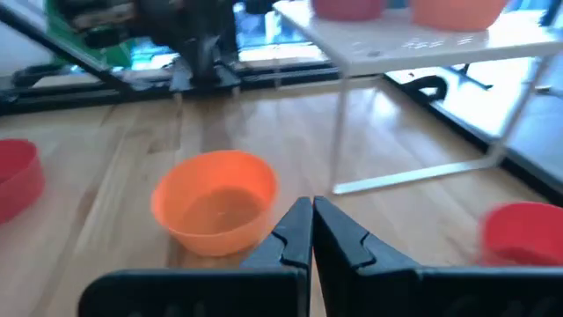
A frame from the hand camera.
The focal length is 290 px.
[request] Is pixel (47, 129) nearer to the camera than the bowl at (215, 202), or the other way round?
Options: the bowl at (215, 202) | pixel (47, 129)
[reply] the bowl at (215, 202)
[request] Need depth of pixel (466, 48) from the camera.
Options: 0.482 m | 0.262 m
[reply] 0.262 m
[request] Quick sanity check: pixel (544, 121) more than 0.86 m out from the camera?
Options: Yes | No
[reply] Yes
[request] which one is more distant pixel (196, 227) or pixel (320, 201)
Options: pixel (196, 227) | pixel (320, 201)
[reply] pixel (196, 227)
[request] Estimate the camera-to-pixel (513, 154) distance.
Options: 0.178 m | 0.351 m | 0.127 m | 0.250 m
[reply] 0.351 m
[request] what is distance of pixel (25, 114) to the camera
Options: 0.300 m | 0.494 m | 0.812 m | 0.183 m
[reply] 0.494 m
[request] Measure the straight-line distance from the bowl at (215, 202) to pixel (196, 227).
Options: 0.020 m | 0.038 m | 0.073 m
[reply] 0.038 m
